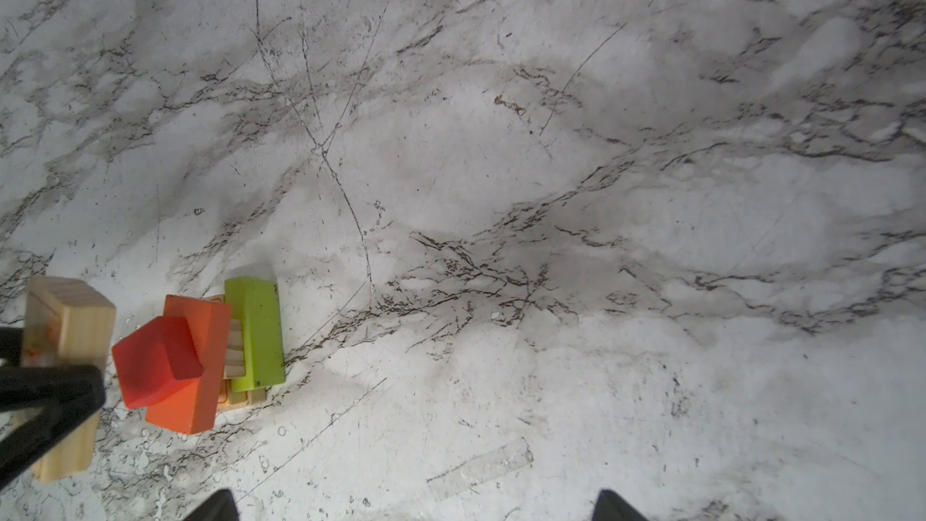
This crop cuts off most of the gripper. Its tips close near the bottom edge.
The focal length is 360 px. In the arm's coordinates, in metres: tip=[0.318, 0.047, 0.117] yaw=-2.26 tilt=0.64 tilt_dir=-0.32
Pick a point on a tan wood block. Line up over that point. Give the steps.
Tan wood block: at (85, 337)
Going straight down, the gripper lands at: (464, 431)
Gap right in the image ≈ -0.109 m
Gap up in the image ≈ 0.043 m
Image right, in the arm's axes = (cos(yaw), sin(yaw)) = (cos(-2.26), sin(-2.26)) = (-0.636, -0.772)
Image up, in the arm's axes = (-sin(yaw), cos(yaw)) = (0.772, -0.636)
Move = gap right · image right + gap up · image up = -0.109 · (-0.636, -0.772) + 0.043 · (0.772, -0.636) = (0.103, 0.057) m
New position = tip + move = (0.318, 0.047) + (0.103, 0.057) = (0.421, 0.104) m
Length of the move = √(0.103² + 0.057²) = 0.118 m
Lined up already (within 0.02 m)? 0.118 ≥ 0.02, so no
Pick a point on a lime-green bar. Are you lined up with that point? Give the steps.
Lime-green bar: at (253, 333)
Going straight down, the gripper lands at: (464, 431)
Gap right in the image ≈ -0.115 m
Gap up in the image ≈ 0.049 m
Image right, in the arm's axes = (cos(yaw), sin(yaw)) = (cos(-2.26), sin(-2.26)) = (-0.636, -0.772)
Image up, in the arm's axes = (-sin(yaw), cos(yaw)) = (0.772, -0.636)
Move = gap right · image right + gap up · image up = -0.115 · (-0.636, -0.772) + 0.049 · (0.772, -0.636) = (0.111, 0.058) m
New position = tip + move = (0.318, 0.047) + (0.111, 0.058) = (0.429, 0.105) m
Length of the move = √(0.111² + 0.058²) = 0.125 m
Lined up (within 0.02 m)? 0.125 ≥ 0.02, so no
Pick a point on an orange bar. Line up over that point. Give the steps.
Orange bar: at (196, 371)
Going straight down, the gripper lands at: (464, 431)
Gap right in the image ≈ -0.116 m
Gap up in the image ≈ 0.031 m
Image right, in the arm's axes = (cos(yaw), sin(yaw)) = (cos(-2.26), sin(-2.26)) = (-0.636, -0.772)
Image up, in the arm's axes = (-sin(yaw), cos(yaw)) = (0.772, -0.636)
Move = gap right · image right + gap up · image up = -0.116 · (-0.636, -0.772) + 0.031 · (0.772, -0.636) = (0.098, 0.070) m
New position = tip + move = (0.318, 0.047) + (0.098, 0.070) = (0.416, 0.117) m
Length of the move = √(0.098² + 0.070²) = 0.120 m
Lined up already (within 0.02 m)? 0.120 ≥ 0.02, so no
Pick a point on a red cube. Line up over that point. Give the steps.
Red cube: at (156, 363)
Going straight down, the gripper lands at: (464, 431)
Gap right in the image ≈ -0.126 m
Gap up in the image ≈ 0.035 m
Image right, in the arm's axes = (cos(yaw), sin(yaw)) = (cos(-2.26), sin(-2.26)) = (-0.636, -0.772)
Image up, in the arm's axes = (-sin(yaw), cos(yaw)) = (0.772, -0.636)
Move = gap right · image right + gap up · image up = -0.126 · (-0.636, -0.772) + 0.035 · (0.772, -0.636) = (0.107, 0.075) m
New position = tip + move = (0.318, 0.047) + (0.107, 0.075) = (0.425, 0.122) m
Length of the move = √(0.107² + 0.075²) = 0.131 m
Lined up already (within 0.02 m)? 0.131 ≥ 0.02, so no
